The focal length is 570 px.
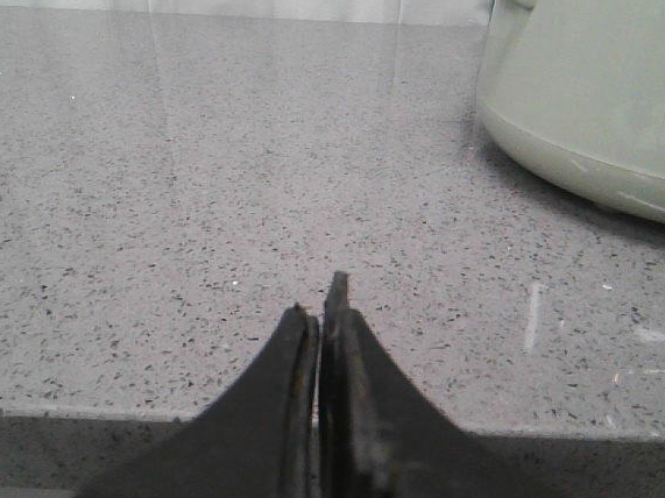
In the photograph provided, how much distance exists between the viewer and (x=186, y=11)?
0.725 meters

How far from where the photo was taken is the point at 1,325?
214 mm

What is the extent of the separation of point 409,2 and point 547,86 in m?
0.490

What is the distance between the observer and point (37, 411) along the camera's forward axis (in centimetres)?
18.2

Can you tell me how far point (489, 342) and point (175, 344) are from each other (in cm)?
11.5

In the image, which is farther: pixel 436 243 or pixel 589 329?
pixel 436 243

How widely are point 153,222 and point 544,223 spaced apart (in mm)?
197

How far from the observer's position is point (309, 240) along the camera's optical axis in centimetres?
27.2

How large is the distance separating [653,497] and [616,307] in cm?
7.3

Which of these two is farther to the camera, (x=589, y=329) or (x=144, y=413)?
(x=589, y=329)

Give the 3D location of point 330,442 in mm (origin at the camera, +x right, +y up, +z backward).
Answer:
(0, -33, -100)

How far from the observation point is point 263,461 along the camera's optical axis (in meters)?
0.065

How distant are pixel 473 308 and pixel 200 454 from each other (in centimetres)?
18.1

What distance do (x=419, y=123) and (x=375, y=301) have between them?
0.217 m

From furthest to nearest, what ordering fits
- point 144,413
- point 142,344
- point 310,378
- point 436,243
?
point 436,243 → point 142,344 → point 144,413 → point 310,378

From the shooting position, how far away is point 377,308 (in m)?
0.230

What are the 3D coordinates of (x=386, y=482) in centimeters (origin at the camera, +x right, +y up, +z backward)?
(0.6, -2.5, -6.3)

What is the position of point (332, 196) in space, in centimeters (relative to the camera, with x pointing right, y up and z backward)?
(0.0, 2.9, -31.3)

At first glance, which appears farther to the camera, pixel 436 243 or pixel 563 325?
pixel 436 243

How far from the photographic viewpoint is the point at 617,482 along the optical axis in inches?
7.36

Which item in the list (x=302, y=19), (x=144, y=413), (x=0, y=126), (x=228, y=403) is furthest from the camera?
(x=302, y=19)

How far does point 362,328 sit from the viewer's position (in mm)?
111

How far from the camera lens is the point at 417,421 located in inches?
3.00
